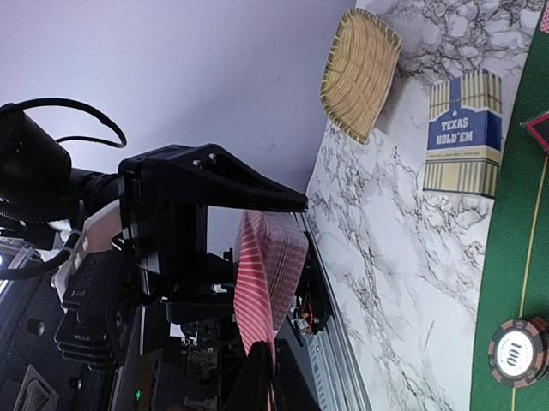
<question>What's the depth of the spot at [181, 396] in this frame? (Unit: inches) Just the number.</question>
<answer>103.3</answer>
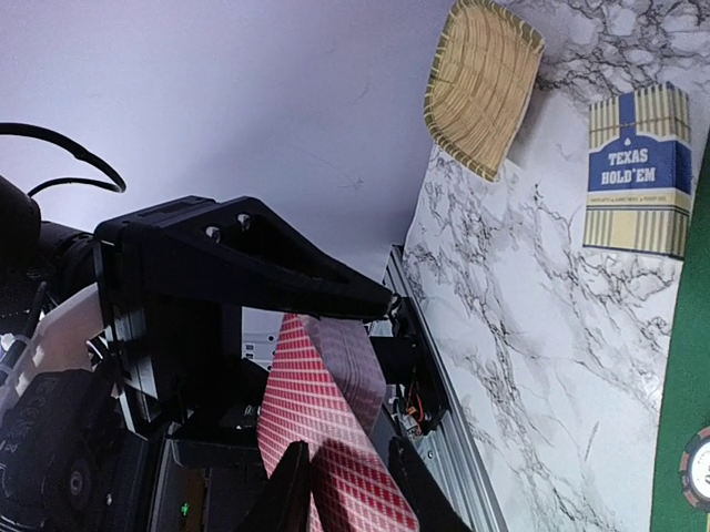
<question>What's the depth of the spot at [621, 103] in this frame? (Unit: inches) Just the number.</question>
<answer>6.4</answer>
